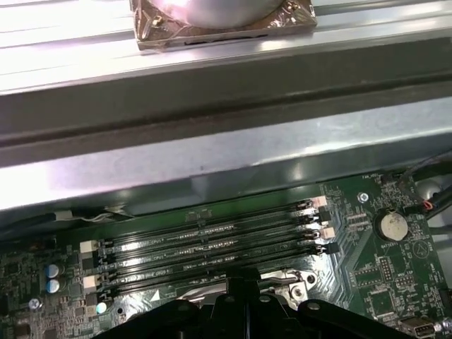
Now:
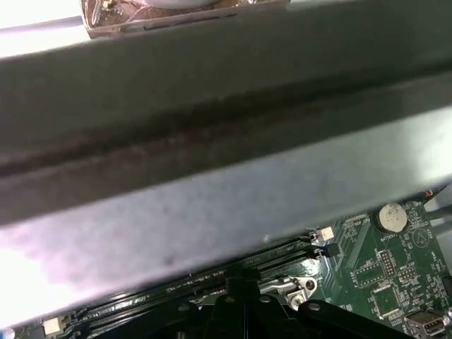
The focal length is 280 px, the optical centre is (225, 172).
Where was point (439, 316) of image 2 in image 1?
[431, 322]
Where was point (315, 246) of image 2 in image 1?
[318, 244]
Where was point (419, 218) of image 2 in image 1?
[421, 231]
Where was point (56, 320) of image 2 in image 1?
[92, 277]
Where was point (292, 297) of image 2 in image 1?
[292, 287]
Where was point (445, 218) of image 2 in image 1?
[449, 235]
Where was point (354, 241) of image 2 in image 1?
[356, 245]
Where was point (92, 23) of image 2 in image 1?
[142, 38]
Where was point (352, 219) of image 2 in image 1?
[355, 225]
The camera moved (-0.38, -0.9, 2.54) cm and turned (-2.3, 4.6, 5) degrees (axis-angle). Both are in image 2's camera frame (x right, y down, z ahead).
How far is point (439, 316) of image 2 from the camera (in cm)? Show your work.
Match in image 1: (431, 322)
Lens distortion: small
With the camera's turn undone = (431, 322) rotated by (2.3, -4.6, -5) degrees = (406, 284)
Parallax in x = 406 - 439 = -33 px
Pixels from centre = 406 - 225 = 181 px
Depth = (focal length * move right - pixels from centre * move ahead) / parallax = (280 * (-0.38) - 181 * 2.54) / (-33) = (-106.4 - 459.74) / (-33) = -566.14 / (-33) = 17.2 cm
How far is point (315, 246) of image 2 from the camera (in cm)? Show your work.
Match in image 1: (318, 244)
Lens distortion: small
With the camera's turn undone = (318, 244) rotated by (2.3, -4.6, -5) degrees = (298, 223)
Parallax in y = 223 - 246 = -23 px
Pixels from centre = 223 - 172 = 51 px
Depth = (focal length * move down - pixels from centre * move ahead) / parallax = (280 * (-0.9) - 51 * 2.54) / (-23) = (-252 - 129.54) / (-23) = -381.54 / (-23) = 16.6 cm
